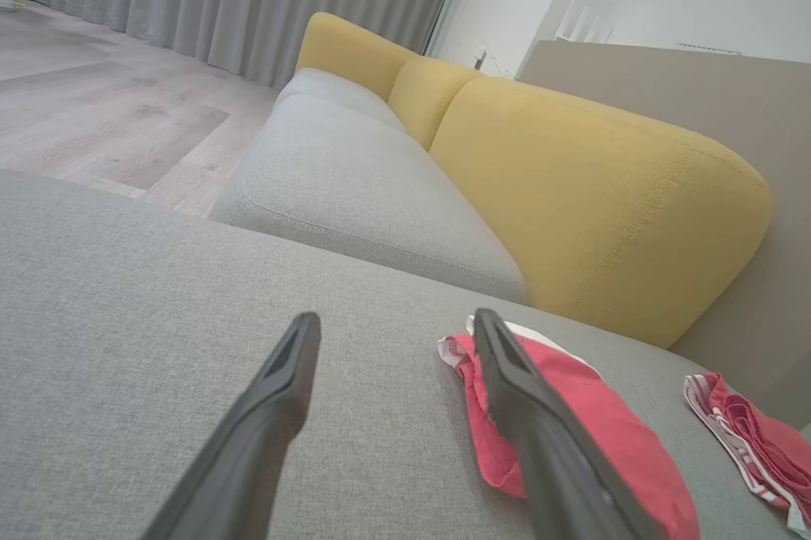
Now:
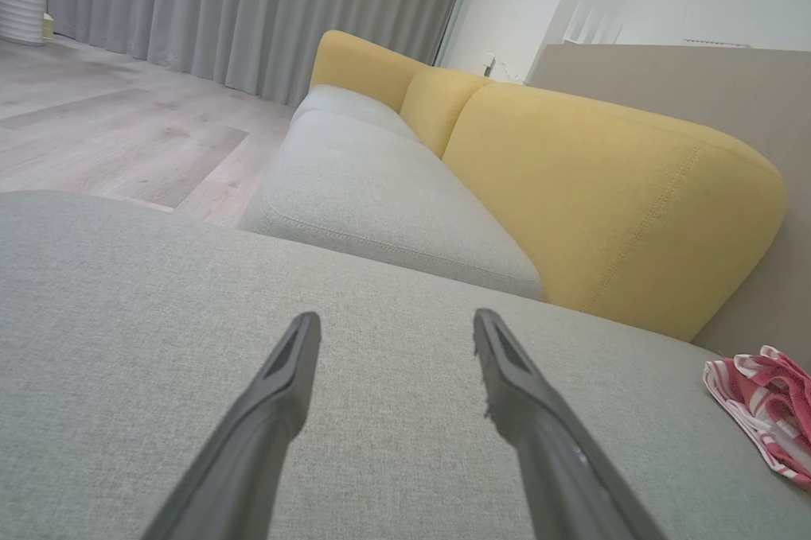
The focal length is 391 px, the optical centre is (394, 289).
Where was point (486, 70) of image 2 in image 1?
[477, 63]
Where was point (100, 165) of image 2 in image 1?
[68, 141]
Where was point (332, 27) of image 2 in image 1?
[321, 9]
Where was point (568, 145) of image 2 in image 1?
[557, 145]
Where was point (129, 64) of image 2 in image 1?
[106, 36]
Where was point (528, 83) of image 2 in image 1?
[518, 78]
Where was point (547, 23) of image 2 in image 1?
[540, 18]
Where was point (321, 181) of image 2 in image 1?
[301, 170]
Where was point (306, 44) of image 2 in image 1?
[293, 25]
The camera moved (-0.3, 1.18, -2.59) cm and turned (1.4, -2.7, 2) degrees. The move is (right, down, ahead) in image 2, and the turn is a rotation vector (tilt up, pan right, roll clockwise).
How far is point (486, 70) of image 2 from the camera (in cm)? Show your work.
In image 1: (477, 63)
Lens distortion: small
Corrected for the turn = (477, 63) rotated by (-1.4, 2.7, -2) degrees = (487, 70)
Shift in x = 487 − 486 = 1 px, too small to triangulate
Depth ≈ 221.1 cm
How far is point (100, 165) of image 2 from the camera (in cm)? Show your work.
In image 1: (68, 141)
Lens distortion: too large to triangulate
Depth ≈ 125.8 cm
